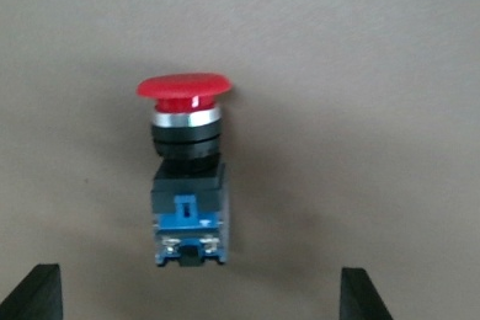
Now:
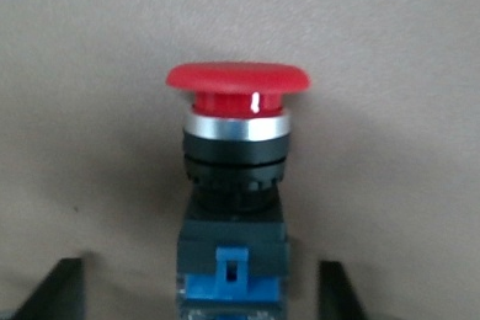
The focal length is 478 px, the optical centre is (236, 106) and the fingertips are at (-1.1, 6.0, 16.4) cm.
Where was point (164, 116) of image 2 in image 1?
[142, 112]
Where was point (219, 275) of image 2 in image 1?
[178, 213]
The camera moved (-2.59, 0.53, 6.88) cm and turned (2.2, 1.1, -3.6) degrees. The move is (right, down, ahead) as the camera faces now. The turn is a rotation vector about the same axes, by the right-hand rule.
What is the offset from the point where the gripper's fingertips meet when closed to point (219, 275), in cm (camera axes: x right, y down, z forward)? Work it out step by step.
Match in image 1: (178, 213)
Lens distortion: small
Corrected for the turn = (178, 213) rotated by (-2.2, -1.1, 3.6) degrees = (161, 229)
Parallax in x = 161 - 219 = -58 px
Pixels from centre = 161 - 236 = -75 px
Depth = (focal length * move right - pixels from centre * move ahead) / parallax = (478 * (-2.59) - (-75) * 6.88) / (-58) = (-1238.02 - (-516)) / (-58) = -722.02 / (-58) = 12.4 cm
Right of the camera = (x - centre x) * depth / focal length = (219 - 236) * 12.4 / 478 = -0.4 cm
Down from the camera = (y - centre y) * depth / focal length = (275 - 106) * 12.4 / 478 = 4.4 cm
Offset = (right, down, depth) - fingertips = (-0.4, 4.4, 12.4) - (-1.1, 6.0, 16.4) = (0.7, -1.6, -4.0) cm
Between the fingers? no
